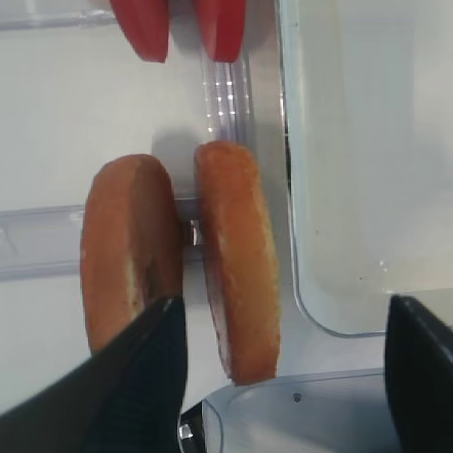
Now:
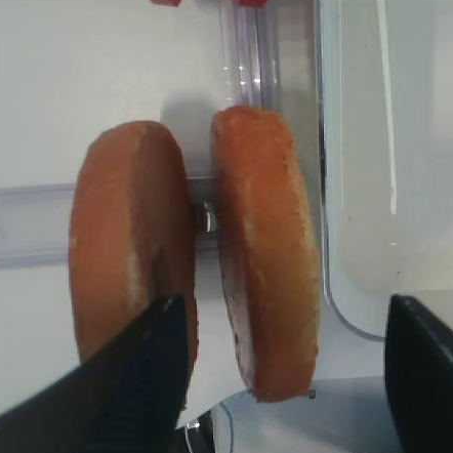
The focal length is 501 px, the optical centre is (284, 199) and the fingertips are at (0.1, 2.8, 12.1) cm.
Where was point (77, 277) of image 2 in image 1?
[87, 282]
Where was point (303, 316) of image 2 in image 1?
[267, 310]
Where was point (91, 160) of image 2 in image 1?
[96, 189]
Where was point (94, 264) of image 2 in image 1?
[100, 272]
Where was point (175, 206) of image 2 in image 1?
[165, 224]
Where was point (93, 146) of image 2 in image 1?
[97, 177]
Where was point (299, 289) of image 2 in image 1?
[263, 289]
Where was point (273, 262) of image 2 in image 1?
[241, 267]
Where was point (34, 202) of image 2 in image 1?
[43, 221]
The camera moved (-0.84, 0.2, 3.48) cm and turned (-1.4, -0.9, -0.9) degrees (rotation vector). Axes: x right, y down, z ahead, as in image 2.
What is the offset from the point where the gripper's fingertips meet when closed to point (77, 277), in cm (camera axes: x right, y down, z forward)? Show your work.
In image 1: (87, 282)
Lens distortion: small
Without the rotation = (87, 282) rotated by (1.4, 0.9, 0.9) degrees = (96, 266)
Parallax in x = 96 - 77 = 19 px
Pixels from centre = 96 - 284 = -188 px
Depth = (focal length * move right - pixels from centre * move ahead) / parallax = (501 * (-0.84) - (-188) * 3.48) / 19 = (-420.84 - (-654.24)) / 19 = 233.4 / 19 = 12.3 cm
Right of the camera = (x - centre x) * depth / focal length = (77 - 284) * 12.3 / 501 = -5.1 cm
Down from the camera = (y - centre y) * depth / focal length = (277 - 199) * 12.3 / 501 = 1.9 cm
From the fingertips = (right, down, depth) - fingertips = (-5.1, 1.9, 12.3) - (0.1, 2.8, 12.1) = (-5.2, -0.9, 0.2) cm
Would closing now pinch that exact spot? no
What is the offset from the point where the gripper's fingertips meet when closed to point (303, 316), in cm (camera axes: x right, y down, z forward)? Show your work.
In image 1: (267, 310)
Lens distortion: small
Without the rotation = (267, 310) rotated by (1.4, 0.9, 0.9) degrees = (273, 297)
Parallax in x = 273 - 303 = -30 px
Pixels from centre = 273 - 284 = -11 px
Depth = (focal length * move right - pixels from centre * move ahead) / parallax = (501 * (-0.84) - (-11) * 3.48) / (-30) = (-420.84 - (-38.28)) / (-30) = -382.56 / (-30) = 12.8 cm
Right of the camera = (x - centre x) * depth / focal length = (303 - 284) * 12.8 / 501 = 0.5 cm
Down from the camera = (y - centre y) * depth / focal length = (316 - 199) * 12.8 / 501 = 3.0 cm
From the fingertips = (right, down, depth) - fingertips = (0.5, 3.0, 12.8) - (0.1, 2.8, 12.1) = (0.4, 0.2, 0.7) cm
Would closing now pinch that exact spot? maybe
